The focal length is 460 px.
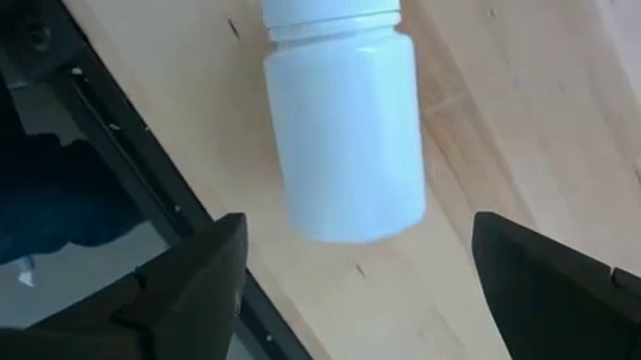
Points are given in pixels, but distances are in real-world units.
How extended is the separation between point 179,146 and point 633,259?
15.7cm

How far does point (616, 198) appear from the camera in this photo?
14.8 cm

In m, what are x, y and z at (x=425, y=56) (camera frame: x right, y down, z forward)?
(0.032, -0.037, 0.137)

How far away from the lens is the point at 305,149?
11.0 cm

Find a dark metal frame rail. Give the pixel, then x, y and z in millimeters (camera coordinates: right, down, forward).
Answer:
[148, 176], at (-58, -1, 156)

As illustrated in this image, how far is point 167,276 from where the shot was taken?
74 mm

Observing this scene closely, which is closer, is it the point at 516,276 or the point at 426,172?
the point at 516,276

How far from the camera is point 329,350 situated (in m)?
0.17

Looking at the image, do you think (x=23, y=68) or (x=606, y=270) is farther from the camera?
(x=23, y=68)

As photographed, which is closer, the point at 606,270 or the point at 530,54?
the point at 606,270

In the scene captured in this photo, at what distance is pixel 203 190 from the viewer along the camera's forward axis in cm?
15.5

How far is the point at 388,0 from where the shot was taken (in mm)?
103

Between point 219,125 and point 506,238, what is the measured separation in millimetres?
94

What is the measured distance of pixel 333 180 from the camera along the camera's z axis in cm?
11.0

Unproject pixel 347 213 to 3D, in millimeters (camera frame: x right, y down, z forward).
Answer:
(7, 8, 112)

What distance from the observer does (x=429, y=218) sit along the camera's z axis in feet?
0.51

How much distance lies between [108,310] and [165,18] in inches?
4.00
